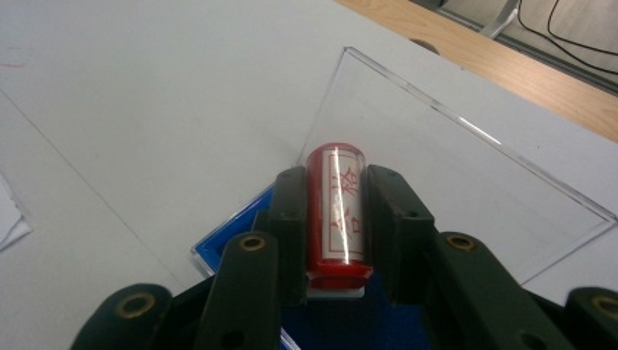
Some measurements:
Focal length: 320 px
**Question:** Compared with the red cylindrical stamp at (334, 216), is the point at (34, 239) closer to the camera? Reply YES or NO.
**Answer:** NO

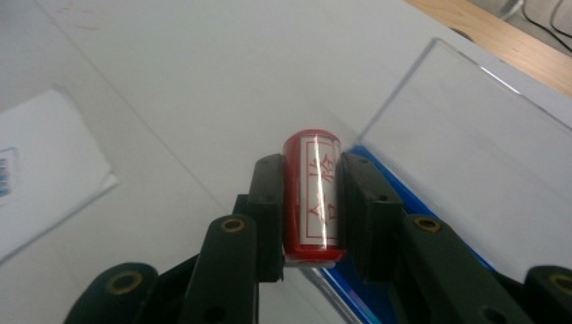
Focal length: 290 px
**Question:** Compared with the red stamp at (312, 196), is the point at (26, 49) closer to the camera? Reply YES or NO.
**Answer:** NO

